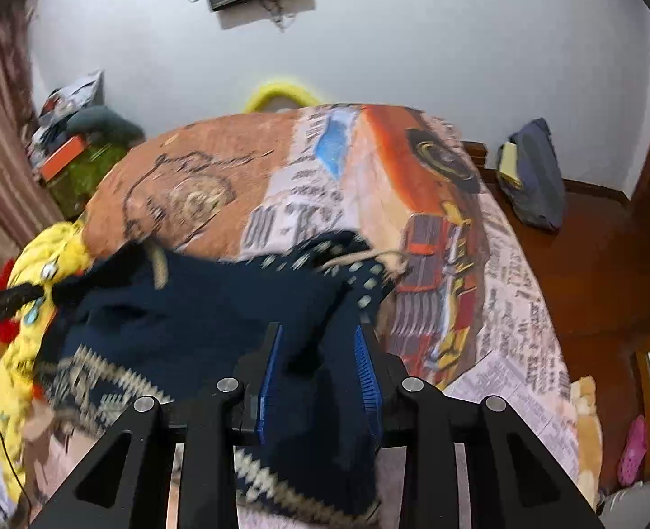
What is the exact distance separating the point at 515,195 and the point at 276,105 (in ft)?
3.687

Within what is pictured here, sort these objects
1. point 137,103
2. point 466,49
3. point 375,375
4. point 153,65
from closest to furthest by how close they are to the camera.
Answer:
point 375,375, point 466,49, point 153,65, point 137,103

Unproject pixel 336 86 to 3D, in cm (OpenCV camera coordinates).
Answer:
(5.7, -75.7, 101.9)

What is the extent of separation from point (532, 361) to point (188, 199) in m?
0.533

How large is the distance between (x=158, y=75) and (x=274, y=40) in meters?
0.632

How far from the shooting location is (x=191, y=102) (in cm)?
110.3

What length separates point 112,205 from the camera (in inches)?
15.90

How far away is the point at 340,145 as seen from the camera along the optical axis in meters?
0.389

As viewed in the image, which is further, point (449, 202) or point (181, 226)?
point (181, 226)

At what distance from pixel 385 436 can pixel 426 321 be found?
21.9 cm

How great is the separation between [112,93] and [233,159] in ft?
4.646

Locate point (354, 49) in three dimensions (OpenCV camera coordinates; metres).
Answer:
(0.126, -0.867, 0.877)

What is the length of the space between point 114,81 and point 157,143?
118.8 cm

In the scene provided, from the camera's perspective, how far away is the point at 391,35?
80.5cm

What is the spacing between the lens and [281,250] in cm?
31.3

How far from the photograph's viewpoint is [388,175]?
38.2 cm

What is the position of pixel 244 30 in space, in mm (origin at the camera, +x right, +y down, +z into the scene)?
(-327, -985, 831)

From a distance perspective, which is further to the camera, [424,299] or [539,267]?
[539,267]

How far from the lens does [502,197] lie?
111.0 cm

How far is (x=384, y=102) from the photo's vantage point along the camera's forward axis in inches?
41.10

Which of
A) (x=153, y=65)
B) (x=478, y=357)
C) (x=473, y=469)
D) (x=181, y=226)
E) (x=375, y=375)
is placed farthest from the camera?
(x=153, y=65)

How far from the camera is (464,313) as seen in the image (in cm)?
26.3
